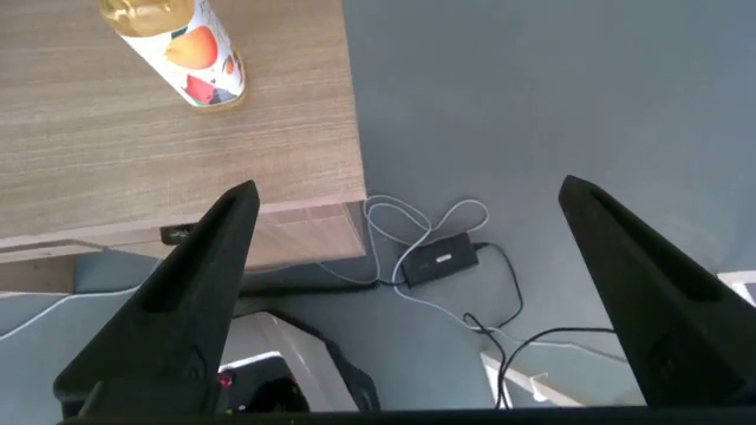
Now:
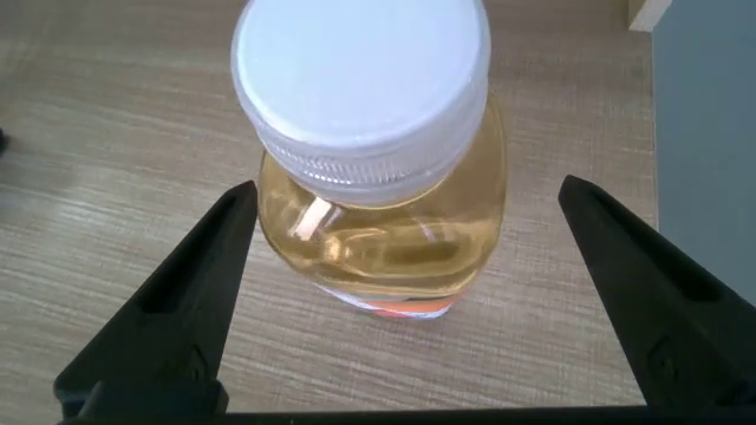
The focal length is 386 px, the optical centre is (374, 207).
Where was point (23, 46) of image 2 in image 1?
out of view
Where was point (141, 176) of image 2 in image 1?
[33, 87]
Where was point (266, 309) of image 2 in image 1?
[148, 130]
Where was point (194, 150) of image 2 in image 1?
[64, 62]
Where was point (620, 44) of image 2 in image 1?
out of view
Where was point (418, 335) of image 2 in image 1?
[235, 114]
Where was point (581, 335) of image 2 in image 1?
[314, 88]
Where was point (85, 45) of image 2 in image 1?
out of view
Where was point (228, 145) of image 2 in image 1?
[88, 52]
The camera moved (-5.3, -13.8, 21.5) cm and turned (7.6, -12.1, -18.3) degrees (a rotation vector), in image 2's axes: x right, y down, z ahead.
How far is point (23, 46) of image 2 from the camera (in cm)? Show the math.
In image 1: out of view, so can't triangulate
Depth by eye ≈ 35.4 cm
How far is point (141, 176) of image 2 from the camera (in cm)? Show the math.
In image 1: (33, 87)
Lens distortion: small
Corrected for the turn = (33, 87) rotated by (-7.6, 12.1, 18.3) degrees = (202, 81)
Disparity in y = 81 − 176 = -95 px
Pixels from centre = 81 − 207 = -126 px
Depth = (focal length × move down − pixels from centre × move ahead) ÷ disparity = (386 × (-13.8) − (-126) × 21.5) ÷ (-95) = (-5326.8 − (-2709)) ÷ (-95) = -2617.8 ÷ (-95) = 27.6 cm
